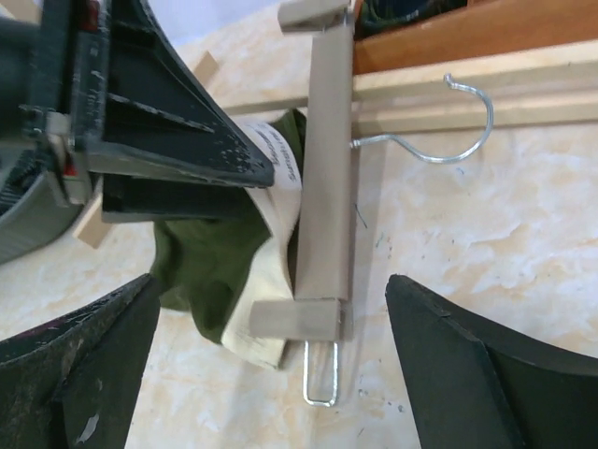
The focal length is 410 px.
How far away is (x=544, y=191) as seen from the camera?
0.709 feet

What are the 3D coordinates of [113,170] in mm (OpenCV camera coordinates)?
(-75, -22, 161)

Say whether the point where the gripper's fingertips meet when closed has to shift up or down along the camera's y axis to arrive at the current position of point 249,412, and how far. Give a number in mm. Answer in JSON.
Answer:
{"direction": "down", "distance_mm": 83}

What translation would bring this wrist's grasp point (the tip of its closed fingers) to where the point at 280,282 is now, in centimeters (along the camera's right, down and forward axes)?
(-0.2, 1.0, 7.6)

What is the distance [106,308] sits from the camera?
0.104 meters

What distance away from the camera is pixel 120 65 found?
6.68 inches

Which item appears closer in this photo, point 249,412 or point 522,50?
point 249,412

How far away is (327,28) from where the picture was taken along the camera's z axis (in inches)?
11.02

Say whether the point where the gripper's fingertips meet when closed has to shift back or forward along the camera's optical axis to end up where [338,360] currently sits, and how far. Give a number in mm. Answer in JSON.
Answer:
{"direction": "forward", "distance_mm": 67}

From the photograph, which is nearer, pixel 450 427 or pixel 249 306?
pixel 450 427

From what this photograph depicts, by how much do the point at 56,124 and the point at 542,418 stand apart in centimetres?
16.6

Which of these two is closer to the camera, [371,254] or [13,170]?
[371,254]

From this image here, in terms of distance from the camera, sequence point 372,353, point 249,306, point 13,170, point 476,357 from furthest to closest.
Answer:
point 13,170 > point 249,306 > point 372,353 > point 476,357

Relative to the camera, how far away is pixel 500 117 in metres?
0.246

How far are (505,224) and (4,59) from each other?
0.798ft

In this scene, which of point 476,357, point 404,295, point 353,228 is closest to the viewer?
point 476,357

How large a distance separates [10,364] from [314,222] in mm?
175

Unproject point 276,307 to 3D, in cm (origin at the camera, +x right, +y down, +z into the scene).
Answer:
(-1.3, 4.6, 22.4)

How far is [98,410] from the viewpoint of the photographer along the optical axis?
96 millimetres

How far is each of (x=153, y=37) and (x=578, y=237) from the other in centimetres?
21.6

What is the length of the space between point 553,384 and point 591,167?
0.195 m

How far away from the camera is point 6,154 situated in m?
0.654

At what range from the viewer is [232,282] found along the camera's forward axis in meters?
0.260

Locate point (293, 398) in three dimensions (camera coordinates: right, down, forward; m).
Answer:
(-0.003, 0.093, 0.216)

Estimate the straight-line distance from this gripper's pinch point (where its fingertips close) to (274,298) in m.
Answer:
0.083

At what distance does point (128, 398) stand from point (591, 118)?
0.260 meters

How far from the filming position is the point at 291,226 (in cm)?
22.2
